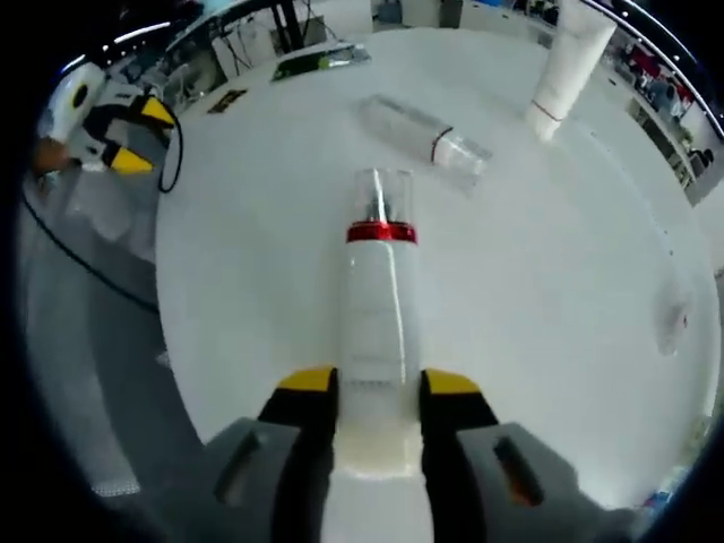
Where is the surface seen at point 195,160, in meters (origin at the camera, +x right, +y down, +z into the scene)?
(-0.225, -0.129, 0.206)

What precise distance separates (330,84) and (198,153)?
0.191 m

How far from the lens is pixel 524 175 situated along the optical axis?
0.573 feet

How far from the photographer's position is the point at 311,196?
171 mm

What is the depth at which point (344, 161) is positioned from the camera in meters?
0.182

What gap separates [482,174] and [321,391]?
0.188 meters

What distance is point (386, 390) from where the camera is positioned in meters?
0.086

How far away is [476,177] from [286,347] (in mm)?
188

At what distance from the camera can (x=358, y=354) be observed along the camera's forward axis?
0.092 meters

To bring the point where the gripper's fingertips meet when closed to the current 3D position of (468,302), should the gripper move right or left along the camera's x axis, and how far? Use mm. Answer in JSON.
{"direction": "right", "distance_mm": 46}

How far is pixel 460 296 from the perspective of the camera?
142mm

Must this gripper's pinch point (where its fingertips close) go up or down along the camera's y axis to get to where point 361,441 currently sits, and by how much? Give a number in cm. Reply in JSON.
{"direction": "down", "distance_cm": 2.0}

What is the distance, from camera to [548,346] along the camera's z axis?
12.7cm

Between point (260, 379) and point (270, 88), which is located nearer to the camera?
point (260, 379)

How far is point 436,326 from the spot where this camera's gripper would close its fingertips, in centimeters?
3.1

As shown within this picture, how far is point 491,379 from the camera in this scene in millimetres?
123

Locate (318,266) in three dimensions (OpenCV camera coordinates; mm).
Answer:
(-39, 1, 152)

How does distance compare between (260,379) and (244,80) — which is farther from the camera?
(244,80)

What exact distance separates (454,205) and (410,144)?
6.4 cm

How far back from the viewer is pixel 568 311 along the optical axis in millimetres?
133

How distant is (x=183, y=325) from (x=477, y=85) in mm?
425

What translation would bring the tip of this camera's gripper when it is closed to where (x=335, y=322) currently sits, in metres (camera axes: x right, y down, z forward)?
(-0.037, -0.020, 0.012)

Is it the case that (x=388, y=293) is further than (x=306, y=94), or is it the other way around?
(x=306, y=94)

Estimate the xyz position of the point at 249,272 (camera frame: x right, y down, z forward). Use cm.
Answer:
(-9.2, 0.5, 15.3)

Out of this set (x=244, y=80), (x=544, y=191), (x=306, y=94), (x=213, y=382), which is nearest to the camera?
(x=213, y=382)

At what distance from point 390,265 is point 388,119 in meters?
0.142

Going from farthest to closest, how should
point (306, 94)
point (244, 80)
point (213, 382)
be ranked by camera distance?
point (244, 80), point (306, 94), point (213, 382)
